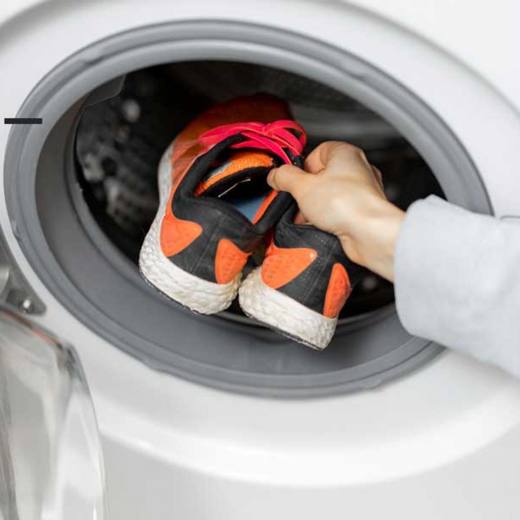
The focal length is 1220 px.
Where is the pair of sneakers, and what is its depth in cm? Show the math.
Pixel: (243, 223)
Edges: (195, 119), (309, 346)
Apparent span = √((309 − 195)² + (346 − 119)²) = 254 px
True span ≈ 20.0 cm
Depth = focal length × true span ÷ apparent span = 1220 × 20.0 ÷ 254 = 96.1 cm
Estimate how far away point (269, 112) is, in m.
1.083
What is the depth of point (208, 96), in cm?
133.8
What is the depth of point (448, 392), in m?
0.977
